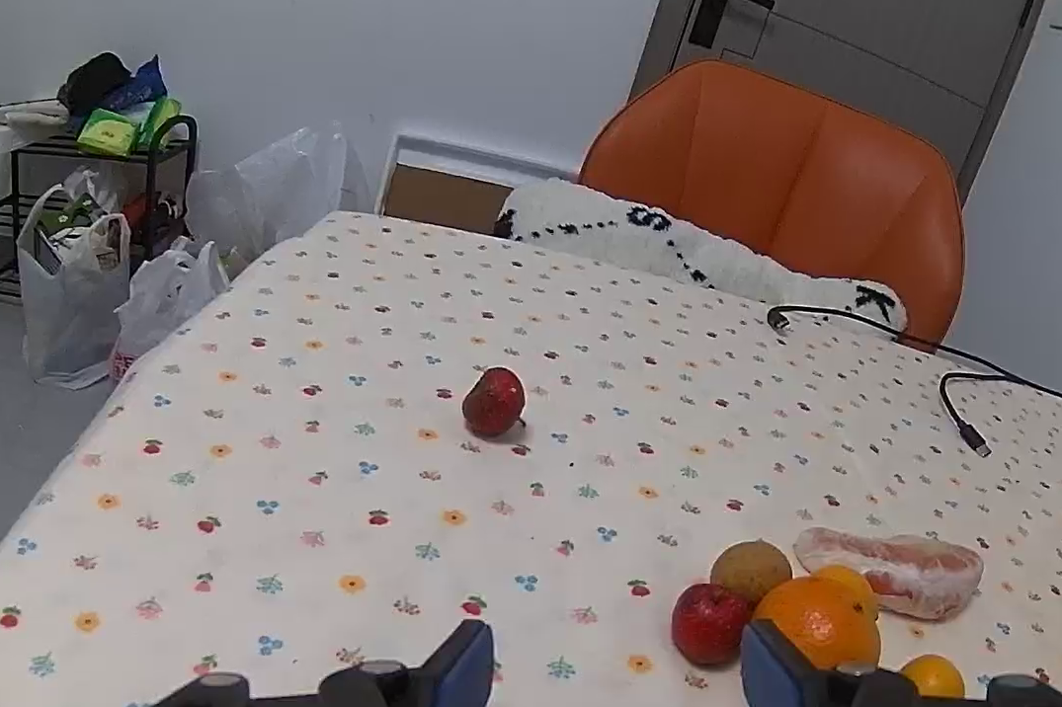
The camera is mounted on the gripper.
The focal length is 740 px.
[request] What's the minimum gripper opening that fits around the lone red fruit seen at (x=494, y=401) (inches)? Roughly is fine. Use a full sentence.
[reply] The lone red fruit seen at (x=494, y=401) has a width of 1 inch.
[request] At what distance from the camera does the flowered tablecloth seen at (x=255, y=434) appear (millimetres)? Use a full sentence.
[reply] The depth of the flowered tablecloth seen at (x=255, y=434) is 243 millimetres.
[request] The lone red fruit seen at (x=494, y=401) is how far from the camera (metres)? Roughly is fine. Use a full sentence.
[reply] The distance between the lens and the lone red fruit seen at (x=494, y=401) is 0.27 metres.
